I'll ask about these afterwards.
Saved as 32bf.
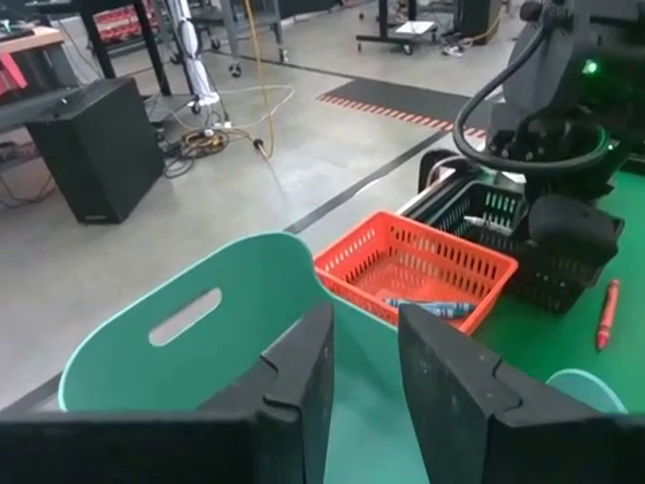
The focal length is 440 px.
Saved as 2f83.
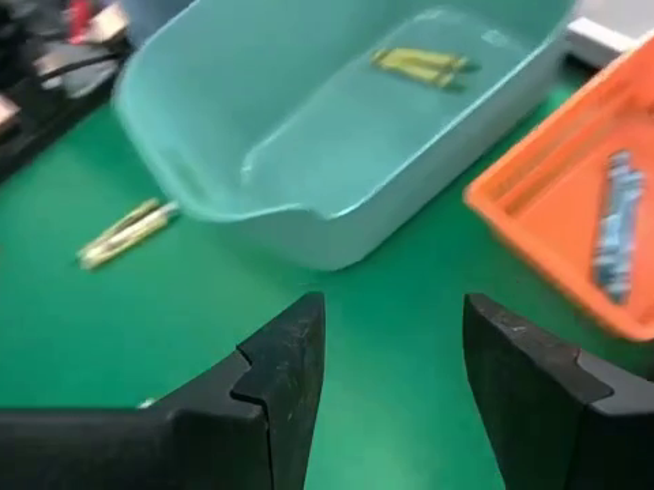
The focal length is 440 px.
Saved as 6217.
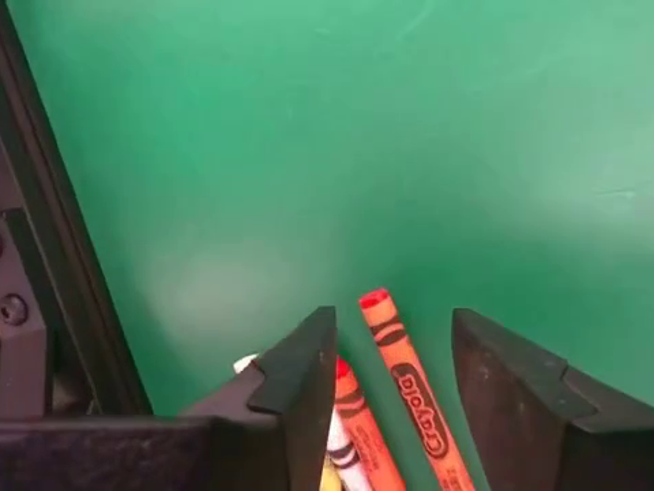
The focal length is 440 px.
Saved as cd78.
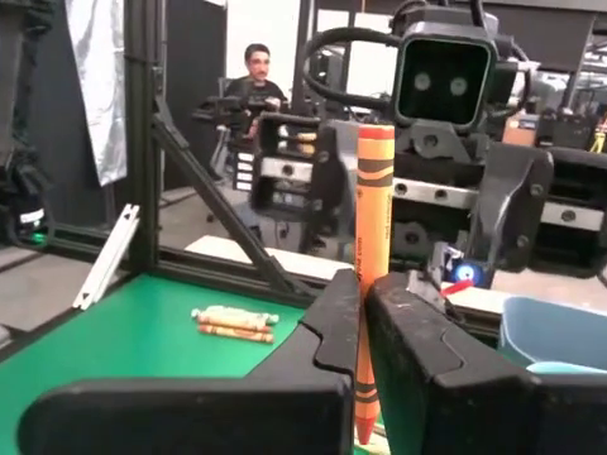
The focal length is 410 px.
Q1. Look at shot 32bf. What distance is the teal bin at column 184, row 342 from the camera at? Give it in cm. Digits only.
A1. 32

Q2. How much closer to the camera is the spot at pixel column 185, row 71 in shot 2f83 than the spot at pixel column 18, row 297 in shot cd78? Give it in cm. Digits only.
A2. 180

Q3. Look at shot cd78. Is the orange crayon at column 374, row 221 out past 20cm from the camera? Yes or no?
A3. No

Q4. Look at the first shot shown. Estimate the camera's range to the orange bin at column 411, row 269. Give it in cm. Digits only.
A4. 46

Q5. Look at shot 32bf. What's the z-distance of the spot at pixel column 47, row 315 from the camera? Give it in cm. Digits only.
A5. 176

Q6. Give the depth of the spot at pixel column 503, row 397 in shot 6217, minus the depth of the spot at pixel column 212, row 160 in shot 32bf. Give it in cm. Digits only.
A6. -269

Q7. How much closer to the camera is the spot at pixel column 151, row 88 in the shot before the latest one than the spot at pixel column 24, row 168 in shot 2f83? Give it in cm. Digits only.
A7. 39

